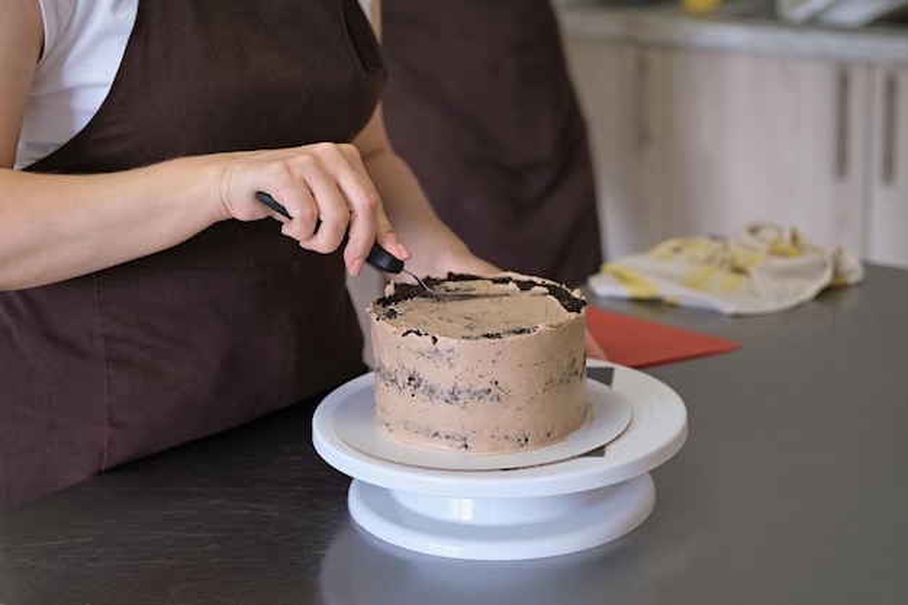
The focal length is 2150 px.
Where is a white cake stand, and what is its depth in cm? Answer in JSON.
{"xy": [512, 492], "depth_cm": 153.8}
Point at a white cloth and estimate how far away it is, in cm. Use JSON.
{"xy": [730, 270], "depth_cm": 222.1}
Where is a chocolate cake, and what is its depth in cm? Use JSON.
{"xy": [479, 363], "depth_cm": 156.9}
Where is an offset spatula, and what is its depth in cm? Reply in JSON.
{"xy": [383, 258], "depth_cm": 166.3}
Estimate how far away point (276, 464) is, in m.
1.754
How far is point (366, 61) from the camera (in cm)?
187.6
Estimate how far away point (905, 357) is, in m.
1.968
